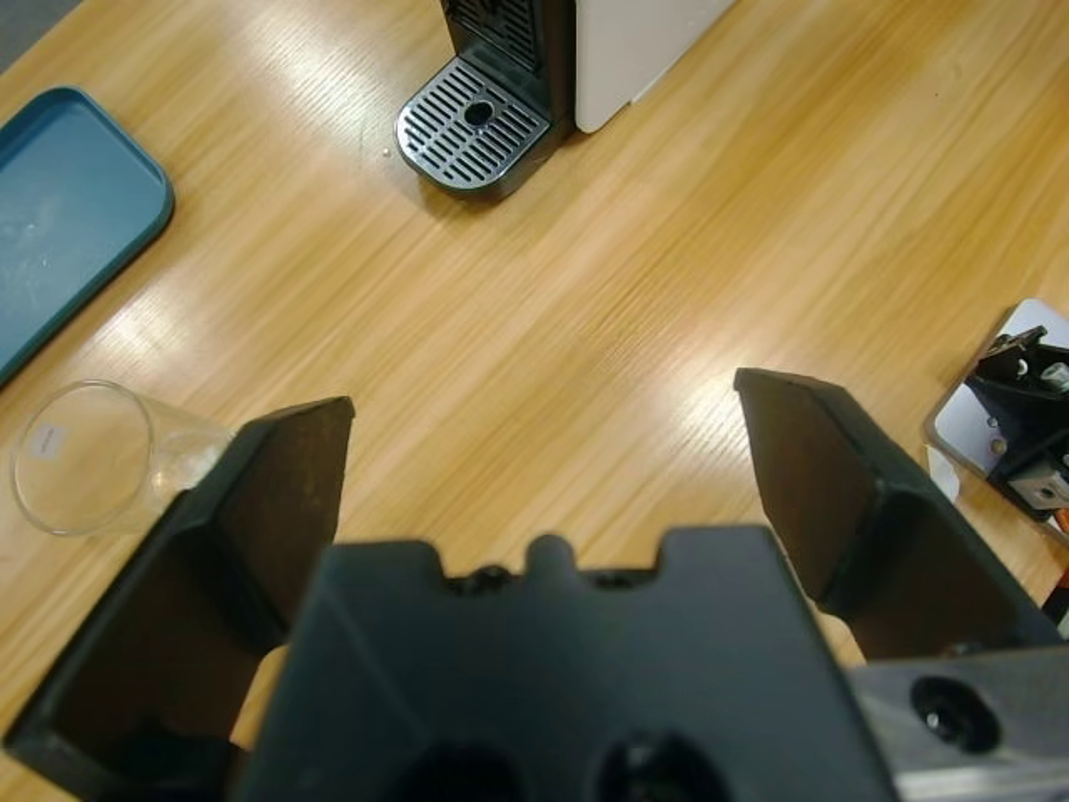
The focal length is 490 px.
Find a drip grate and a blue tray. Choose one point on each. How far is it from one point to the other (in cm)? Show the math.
Drip grate: pixel (476, 137), depth ≈ 30.6 cm
Blue tray: pixel (59, 209), depth ≈ 33.4 cm
Difference in the image plane ≈ 29.8 cm
Depth difference = 33.4 − 30.6 = 2.8 cm
Distance = √(difference in the image plane² + depth difference²) = √(29.8² + 2.8²) = 29.9 cm
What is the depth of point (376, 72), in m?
0.347
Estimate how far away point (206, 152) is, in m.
0.341
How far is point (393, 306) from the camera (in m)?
0.315
